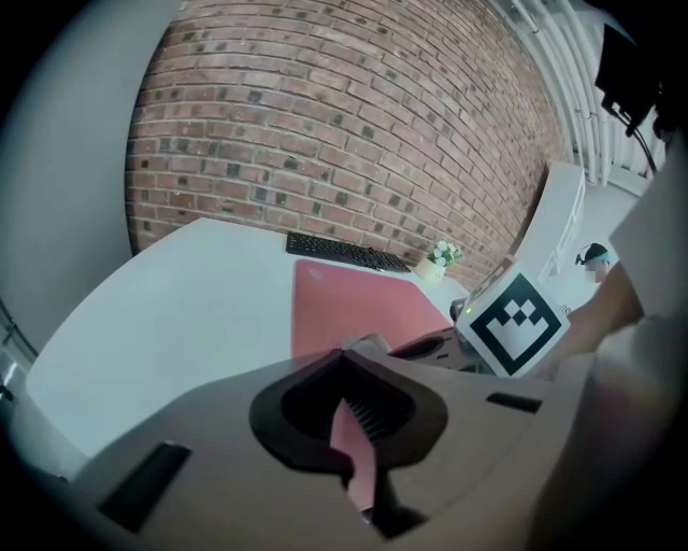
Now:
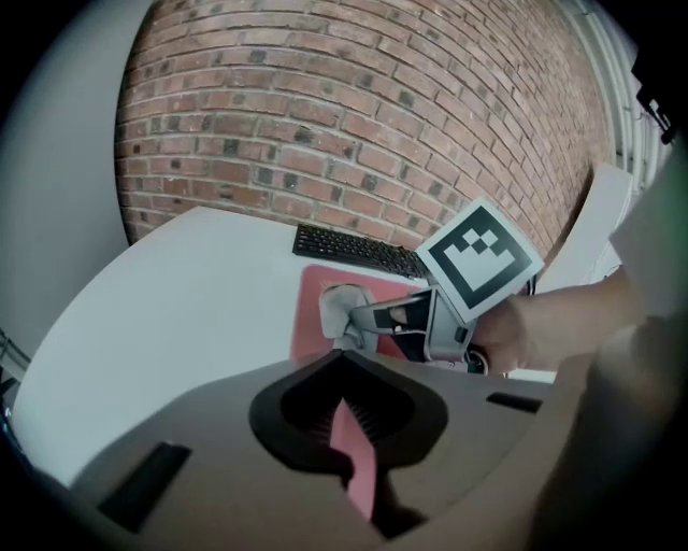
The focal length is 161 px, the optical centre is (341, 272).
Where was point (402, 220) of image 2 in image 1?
[369, 226]
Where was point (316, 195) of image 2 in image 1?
[301, 209]
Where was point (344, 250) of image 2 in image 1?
[325, 250]
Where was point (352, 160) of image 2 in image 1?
[328, 182]
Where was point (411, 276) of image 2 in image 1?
[377, 267]
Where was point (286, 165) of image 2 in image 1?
[277, 186]
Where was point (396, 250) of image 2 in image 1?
[366, 250]
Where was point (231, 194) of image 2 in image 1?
[232, 208]
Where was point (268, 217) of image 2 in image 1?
[262, 227]
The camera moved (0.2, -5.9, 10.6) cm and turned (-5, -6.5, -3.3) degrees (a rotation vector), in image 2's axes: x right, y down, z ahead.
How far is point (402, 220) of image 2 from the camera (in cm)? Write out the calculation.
Same point in image 1: (369, 226)
Lens distortion: small
With the camera's turn undone = (369, 226) rotated by (5, 6.5, 3.3) degrees = (393, 211)
Parallax in x = 393 - 402 = -9 px, too small to triangulate
Depth by eye ~ 45.5 cm
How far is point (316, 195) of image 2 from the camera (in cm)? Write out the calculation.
Same point in image 1: (301, 209)
Lens distortion: small
With the camera's turn undone = (301, 209) rotated by (5, 6.5, 3.3) degrees = (323, 192)
Parallax in x = 323 - 316 = 7 px, too small to triangulate
Depth by eye ~ 39.1 cm
